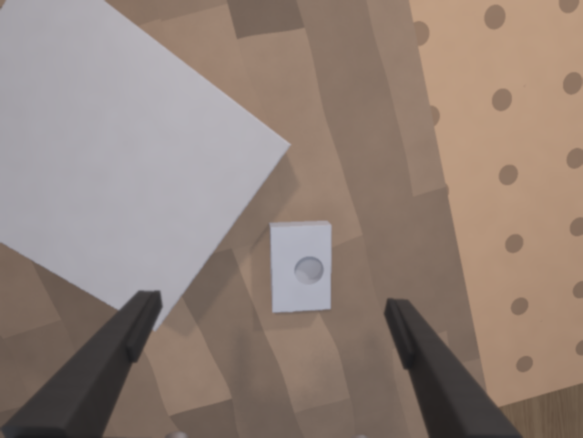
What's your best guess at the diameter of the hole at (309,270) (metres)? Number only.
0.022
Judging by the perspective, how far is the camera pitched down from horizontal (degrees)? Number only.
77
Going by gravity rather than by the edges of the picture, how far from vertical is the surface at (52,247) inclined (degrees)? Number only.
90
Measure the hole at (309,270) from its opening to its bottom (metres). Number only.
0.010
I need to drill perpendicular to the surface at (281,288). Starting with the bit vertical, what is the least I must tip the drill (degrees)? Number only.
0
